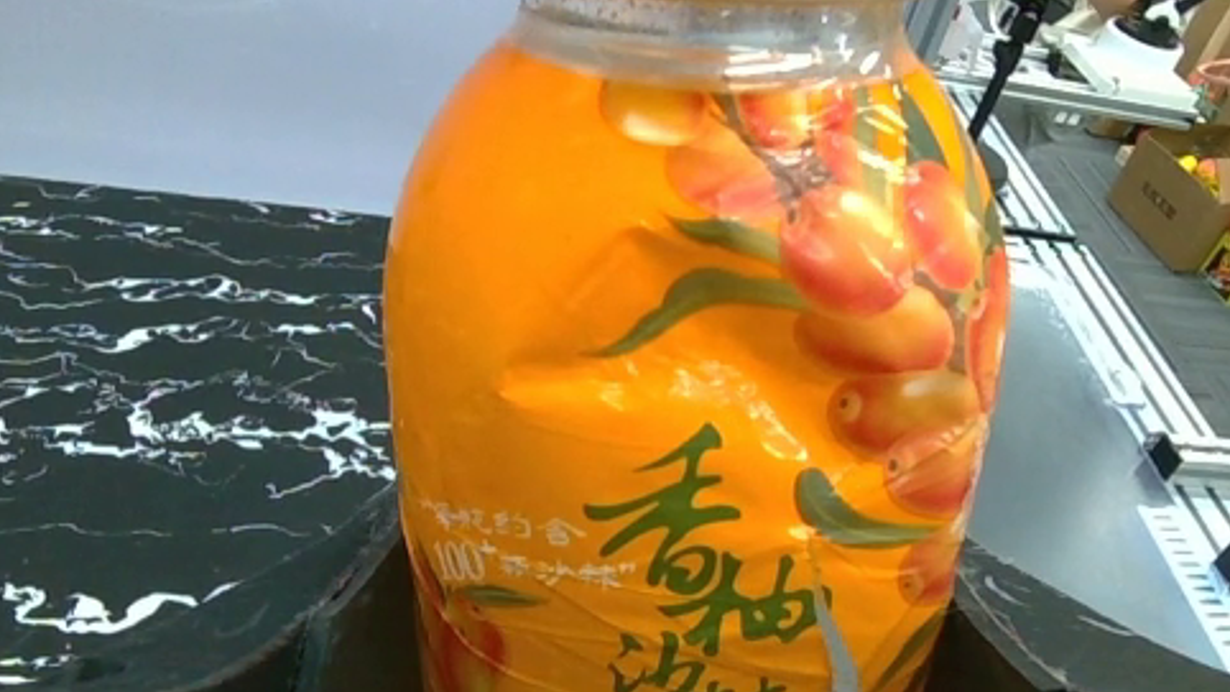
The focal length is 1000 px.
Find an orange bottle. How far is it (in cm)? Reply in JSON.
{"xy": [697, 284], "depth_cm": 7.7}
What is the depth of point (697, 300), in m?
0.077
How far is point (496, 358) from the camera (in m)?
0.081
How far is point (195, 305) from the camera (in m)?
0.713
